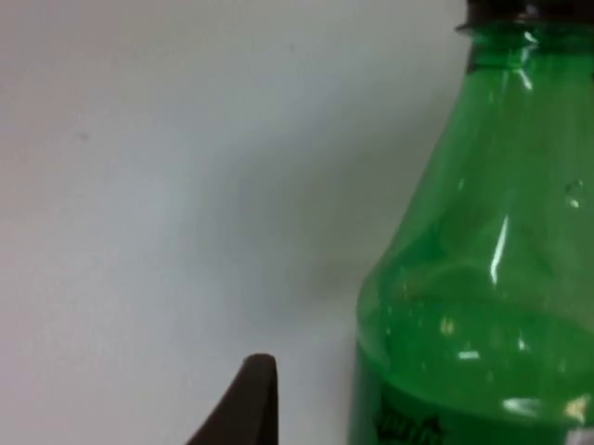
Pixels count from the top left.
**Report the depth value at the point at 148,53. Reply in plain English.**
The distance from the camera to the point at 148,53 is 5.4 inches.

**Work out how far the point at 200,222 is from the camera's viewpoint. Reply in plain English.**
The camera sees the point at 200,222 at a depth of 5.8 inches.

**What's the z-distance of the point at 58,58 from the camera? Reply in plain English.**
The distance from the camera to the point at 58,58 is 5.3 inches.

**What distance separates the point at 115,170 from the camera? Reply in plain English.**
The distance from the camera to the point at 115,170 is 5.6 inches.

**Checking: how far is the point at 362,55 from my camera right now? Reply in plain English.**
The camera is separated from the point at 362,55 by 5.5 inches.

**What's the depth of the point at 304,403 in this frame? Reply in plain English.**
Seen from the camera, the point at 304,403 lies at a depth of 6.3 inches.

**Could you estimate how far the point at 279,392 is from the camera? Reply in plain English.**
The distance from the camera to the point at 279,392 is 6.3 inches.

